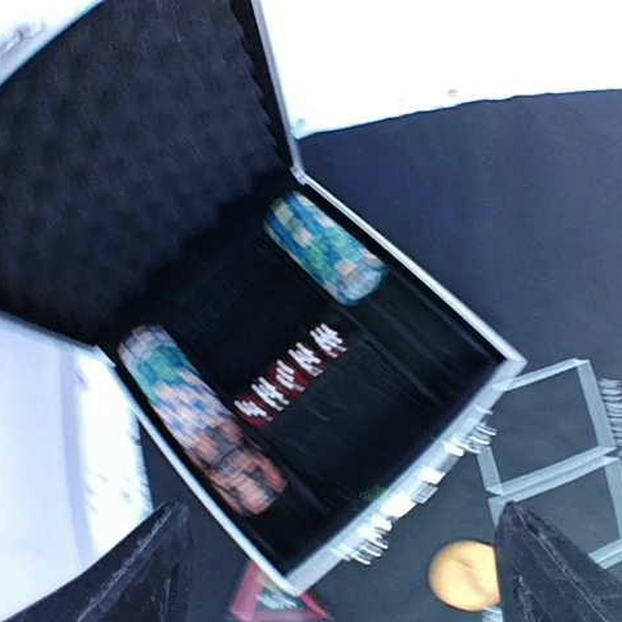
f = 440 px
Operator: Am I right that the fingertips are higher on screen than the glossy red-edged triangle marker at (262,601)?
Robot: Yes.
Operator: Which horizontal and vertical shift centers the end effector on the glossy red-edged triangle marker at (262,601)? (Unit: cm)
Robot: Slide 5.7 centimeters to the left and 20.7 centimeters down.
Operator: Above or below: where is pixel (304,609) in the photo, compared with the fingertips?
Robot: In the photo, pixel (304,609) is below the fingertips.
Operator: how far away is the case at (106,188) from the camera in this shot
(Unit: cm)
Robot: Roughly 20.1 centimeters from the viewpoint.
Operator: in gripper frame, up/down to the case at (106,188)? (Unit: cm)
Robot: About 5.5 centimeters up.
